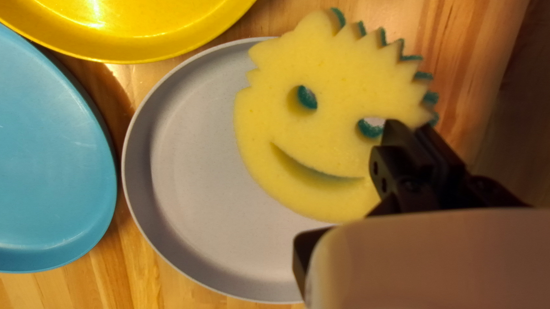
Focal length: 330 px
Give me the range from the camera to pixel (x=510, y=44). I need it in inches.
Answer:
9.3 inches.
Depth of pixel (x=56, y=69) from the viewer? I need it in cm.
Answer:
23.0 centimeters.
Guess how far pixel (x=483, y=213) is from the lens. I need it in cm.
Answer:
8.0 centimeters.
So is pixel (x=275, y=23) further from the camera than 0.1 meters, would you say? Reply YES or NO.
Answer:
YES.
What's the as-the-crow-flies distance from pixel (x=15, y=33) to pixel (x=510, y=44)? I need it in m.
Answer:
0.354 meters.
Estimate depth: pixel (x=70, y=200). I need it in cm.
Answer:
30.5 centimeters.
